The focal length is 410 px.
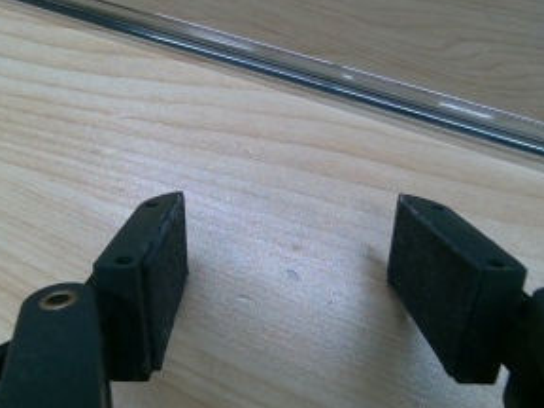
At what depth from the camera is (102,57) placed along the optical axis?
145 mm

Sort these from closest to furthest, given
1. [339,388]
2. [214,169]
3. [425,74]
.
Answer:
[339,388]
[214,169]
[425,74]

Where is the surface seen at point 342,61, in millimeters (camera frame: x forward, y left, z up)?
(147, -25, 50)

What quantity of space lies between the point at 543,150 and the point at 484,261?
0.288 feet

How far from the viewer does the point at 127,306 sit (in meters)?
0.064

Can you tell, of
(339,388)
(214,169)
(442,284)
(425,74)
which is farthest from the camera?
(425,74)

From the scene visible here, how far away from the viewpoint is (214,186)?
119mm

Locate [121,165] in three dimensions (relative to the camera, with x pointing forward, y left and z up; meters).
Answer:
(0.122, 0.045, 0.012)

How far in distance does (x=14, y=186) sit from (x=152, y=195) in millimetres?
41

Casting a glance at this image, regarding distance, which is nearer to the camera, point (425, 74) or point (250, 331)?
point (250, 331)

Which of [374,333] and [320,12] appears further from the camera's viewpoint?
[320,12]

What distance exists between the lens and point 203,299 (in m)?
0.102

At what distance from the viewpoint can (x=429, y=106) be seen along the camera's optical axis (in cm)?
13.7

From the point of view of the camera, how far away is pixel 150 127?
0.130 meters

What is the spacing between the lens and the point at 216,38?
0.152 m

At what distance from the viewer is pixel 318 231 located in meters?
0.113

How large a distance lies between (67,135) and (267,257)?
0.075 meters

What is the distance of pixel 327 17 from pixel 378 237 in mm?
93

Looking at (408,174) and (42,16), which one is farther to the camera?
(42,16)

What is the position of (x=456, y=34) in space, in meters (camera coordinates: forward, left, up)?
(0.156, -0.068, 0.063)

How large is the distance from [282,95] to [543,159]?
83 mm

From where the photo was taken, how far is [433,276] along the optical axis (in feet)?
0.242

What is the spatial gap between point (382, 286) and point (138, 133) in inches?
3.37
